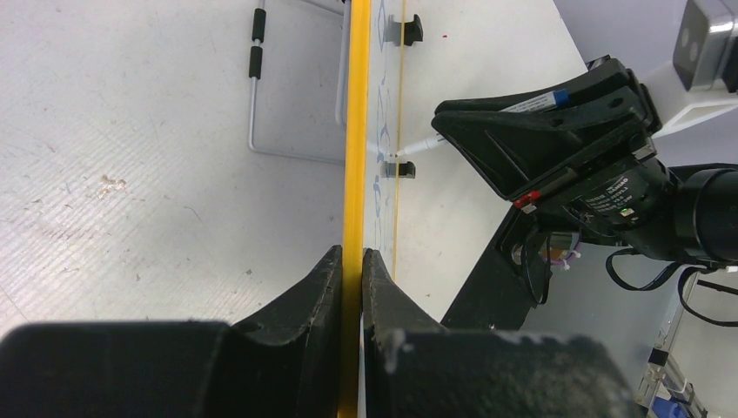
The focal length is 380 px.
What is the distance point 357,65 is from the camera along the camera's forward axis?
0.116 metres

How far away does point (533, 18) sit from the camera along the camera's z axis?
534 millimetres

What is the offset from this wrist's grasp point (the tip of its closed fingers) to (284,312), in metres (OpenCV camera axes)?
(-0.013, 0.005, -0.066)

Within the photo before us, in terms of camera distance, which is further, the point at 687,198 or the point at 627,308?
the point at 627,308

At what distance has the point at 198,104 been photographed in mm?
314

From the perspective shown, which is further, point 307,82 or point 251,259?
point 307,82

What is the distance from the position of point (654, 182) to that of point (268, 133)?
30.3 cm

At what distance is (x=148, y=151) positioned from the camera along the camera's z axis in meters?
0.296

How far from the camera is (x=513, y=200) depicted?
278 mm

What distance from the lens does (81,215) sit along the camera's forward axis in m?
0.275

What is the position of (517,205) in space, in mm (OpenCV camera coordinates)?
(111, -6, 278)

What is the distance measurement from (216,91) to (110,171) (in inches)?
4.11

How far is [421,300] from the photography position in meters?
0.439

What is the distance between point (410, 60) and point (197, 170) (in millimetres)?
260

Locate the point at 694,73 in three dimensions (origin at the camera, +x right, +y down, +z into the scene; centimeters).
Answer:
(17.6, -7.5, 20.0)

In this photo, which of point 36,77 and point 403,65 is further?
point 403,65

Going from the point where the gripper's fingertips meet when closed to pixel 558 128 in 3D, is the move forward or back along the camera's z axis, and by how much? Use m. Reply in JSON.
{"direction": "forward", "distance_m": 0.081}

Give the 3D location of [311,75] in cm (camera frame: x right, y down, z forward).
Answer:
(-5.4, -13.4, 36.4)

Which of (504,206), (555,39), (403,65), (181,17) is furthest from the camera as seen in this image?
(555,39)

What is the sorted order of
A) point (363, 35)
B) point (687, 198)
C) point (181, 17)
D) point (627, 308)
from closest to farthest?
point (363, 35)
point (687, 198)
point (181, 17)
point (627, 308)

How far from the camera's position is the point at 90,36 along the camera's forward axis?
275 mm

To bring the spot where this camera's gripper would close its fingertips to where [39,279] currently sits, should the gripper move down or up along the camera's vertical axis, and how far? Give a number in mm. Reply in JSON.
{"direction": "down", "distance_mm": 29}

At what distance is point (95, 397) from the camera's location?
30 mm

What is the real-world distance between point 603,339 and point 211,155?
68.8 cm

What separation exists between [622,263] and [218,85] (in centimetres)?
71.4

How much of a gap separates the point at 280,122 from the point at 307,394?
1.046ft

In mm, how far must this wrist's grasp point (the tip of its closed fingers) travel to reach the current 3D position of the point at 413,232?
288
